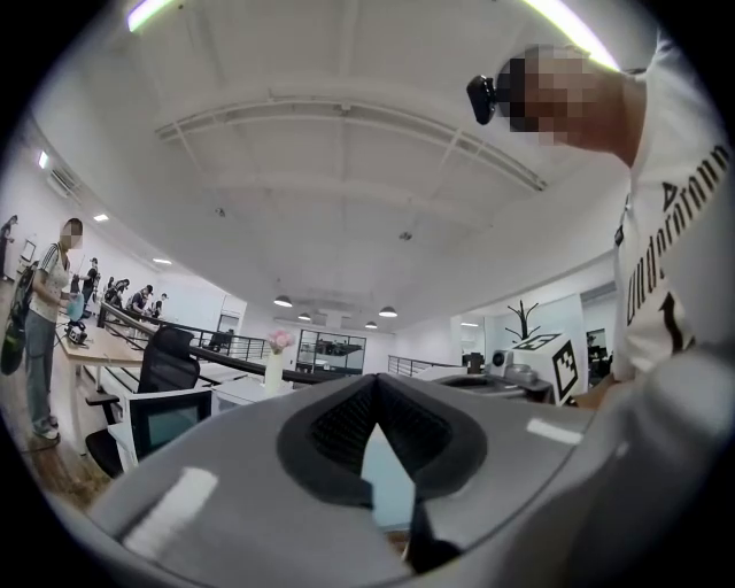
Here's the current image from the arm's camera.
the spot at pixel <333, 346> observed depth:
23.8ft
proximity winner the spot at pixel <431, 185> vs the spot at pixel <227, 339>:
The spot at pixel <431, 185>
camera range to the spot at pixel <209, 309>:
15.1ft
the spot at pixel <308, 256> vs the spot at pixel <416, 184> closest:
The spot at pixel <416, 184>
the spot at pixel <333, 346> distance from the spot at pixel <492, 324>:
19.8ft
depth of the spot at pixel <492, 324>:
14.1ft
